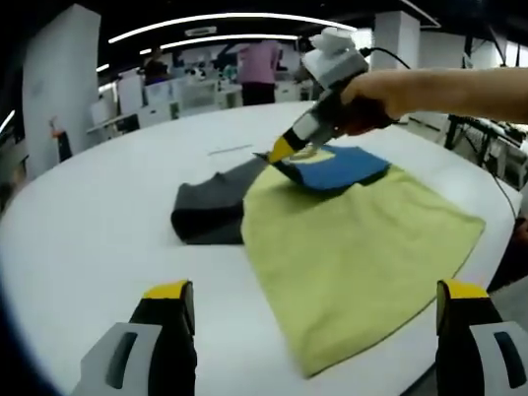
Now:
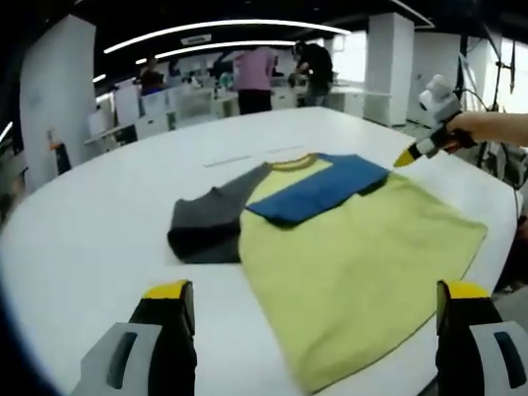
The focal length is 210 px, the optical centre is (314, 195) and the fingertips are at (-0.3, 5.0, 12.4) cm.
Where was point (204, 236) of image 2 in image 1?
[207, 218]
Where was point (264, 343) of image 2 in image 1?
[265, 324]
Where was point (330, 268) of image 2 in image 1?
[331, 253]
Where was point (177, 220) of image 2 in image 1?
[181, 202]
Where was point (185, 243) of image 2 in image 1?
[188, 225]
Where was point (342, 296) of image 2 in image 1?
[342, 279]
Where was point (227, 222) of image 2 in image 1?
[230, 205]
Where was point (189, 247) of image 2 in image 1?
[192, 229]
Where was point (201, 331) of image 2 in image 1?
[201, 322]
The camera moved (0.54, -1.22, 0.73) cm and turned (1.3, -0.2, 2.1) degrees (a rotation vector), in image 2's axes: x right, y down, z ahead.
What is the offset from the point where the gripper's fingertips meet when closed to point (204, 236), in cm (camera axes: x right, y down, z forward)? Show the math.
Same point in image 1: (207, 218)
Lens distortion: too large to triangulate
Depth: about 25.3 cm
Right of the camera: about -14.9 cm
Down from the camera: about 5.7 cm
Offset = (right, down, depth) - fingertips = (-14.9, 5.7, 25.3) - (-0.3, 5.0, 12.4) = (-14.6, 0.7, 12.9) cm
Is that point where the fingertips would close? no
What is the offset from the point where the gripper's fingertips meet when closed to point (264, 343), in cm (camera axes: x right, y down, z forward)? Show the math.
Same point in image 1: (265, 324)
Lens distortion: too large to triangulate
Depth: about 15.7 cm
Right of the camera: about -4.7 cm
Down from the camera: about 14.0 cm
Offset = (right, down, depth) - fingertips = (-4.7, 14.0, 15.7) - (-0.3, 5.0, 12.4) = (-4.4, 9.0, 3.3) cm
Is that point where the fingertips would close? no
